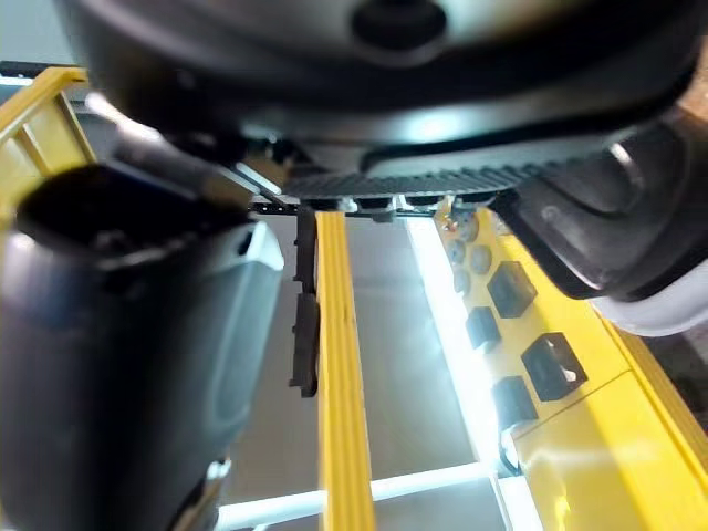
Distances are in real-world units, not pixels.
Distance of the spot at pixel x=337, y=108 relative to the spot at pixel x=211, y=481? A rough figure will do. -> roughly 8 cm
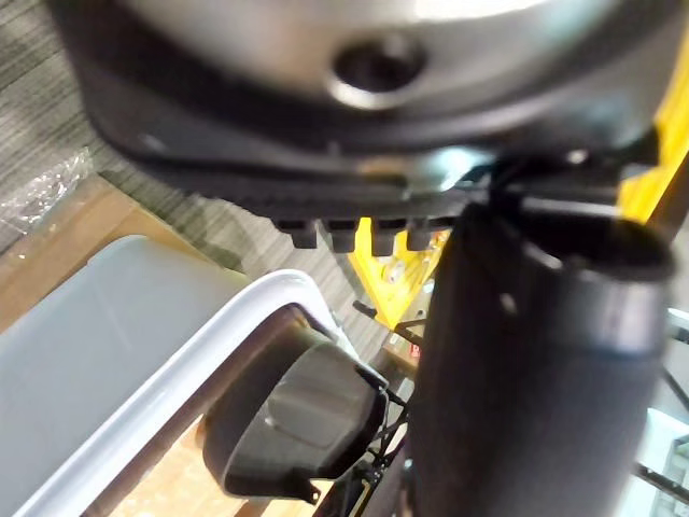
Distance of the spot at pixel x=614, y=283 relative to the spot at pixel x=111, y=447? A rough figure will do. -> roughly 30 cm
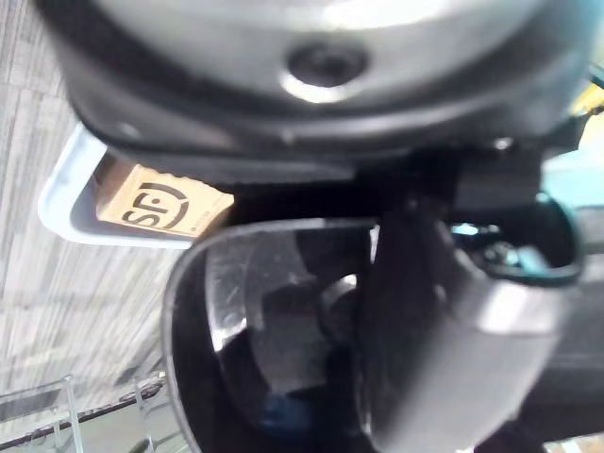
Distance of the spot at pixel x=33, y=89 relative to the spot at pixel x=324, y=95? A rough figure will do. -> roughly 94 cm
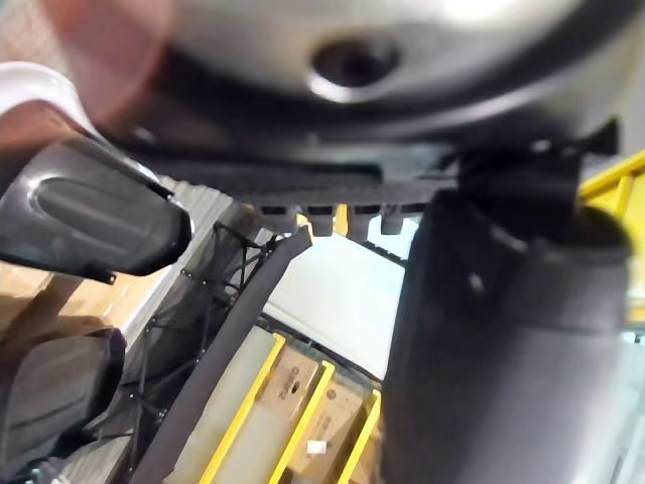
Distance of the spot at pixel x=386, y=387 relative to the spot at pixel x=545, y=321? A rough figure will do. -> roughly 4 cm
